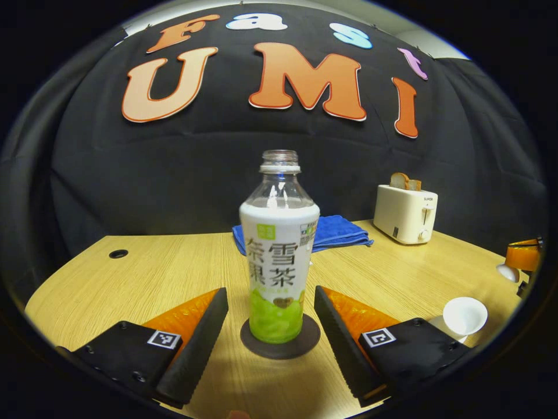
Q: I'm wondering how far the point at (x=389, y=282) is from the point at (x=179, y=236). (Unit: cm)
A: 49.6
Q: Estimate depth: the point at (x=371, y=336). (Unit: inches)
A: 2.5
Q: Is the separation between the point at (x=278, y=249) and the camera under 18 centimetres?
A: yep
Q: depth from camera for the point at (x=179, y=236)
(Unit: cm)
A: 44.0
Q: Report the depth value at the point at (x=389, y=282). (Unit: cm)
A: 25.0
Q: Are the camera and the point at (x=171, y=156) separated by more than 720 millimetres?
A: nope
